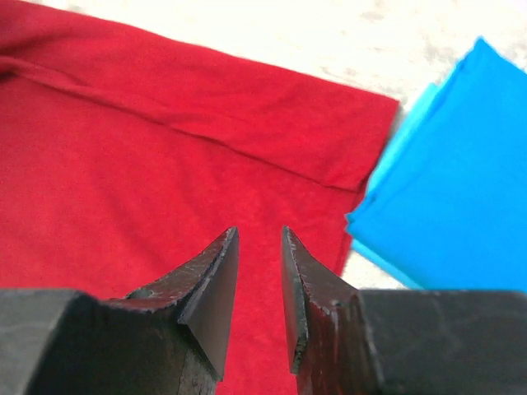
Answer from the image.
Side of the red cloth seen at (123,148) with respect to the end effector: left or right?
=> Left.
Quick one: lateral offset from the jaws to the folded teal-blue t-shirt seen at (461,181)? Answer in mm.
=> Right 163 millimeters.
I want to know how far the folded teal-blue t-shirt seen at (461,181) is from the camera. Answer in mm.
=> Approx. 267 millimeters.
Tell me the along-axis distance from the gripper's tips to the red cloth seen at (123,148). Answer in mm.
=> Approx. 168 millimeters.
